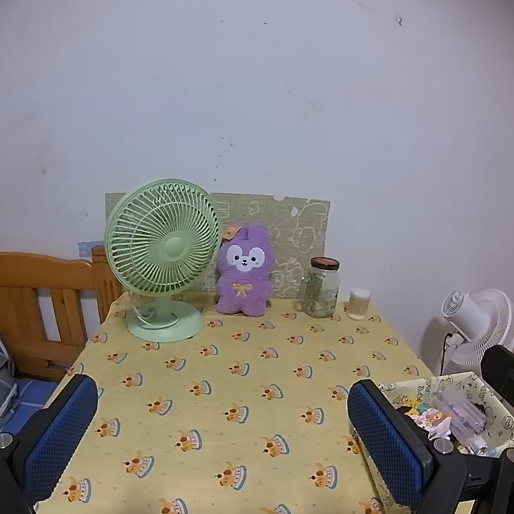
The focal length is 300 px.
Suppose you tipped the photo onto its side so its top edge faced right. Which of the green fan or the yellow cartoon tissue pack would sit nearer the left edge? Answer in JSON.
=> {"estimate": "the yellow cartoon tissue pack"}
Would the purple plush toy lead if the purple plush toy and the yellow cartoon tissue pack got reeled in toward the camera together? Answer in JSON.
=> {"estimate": "no"}
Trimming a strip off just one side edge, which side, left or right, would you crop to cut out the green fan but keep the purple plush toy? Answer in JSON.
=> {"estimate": "left"}
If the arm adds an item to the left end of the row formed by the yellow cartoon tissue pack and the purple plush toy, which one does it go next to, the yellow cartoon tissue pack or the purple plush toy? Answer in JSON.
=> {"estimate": "the purple plush toy"}
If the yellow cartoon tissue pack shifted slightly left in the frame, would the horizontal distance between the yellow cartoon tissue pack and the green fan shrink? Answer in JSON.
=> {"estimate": "yes"}
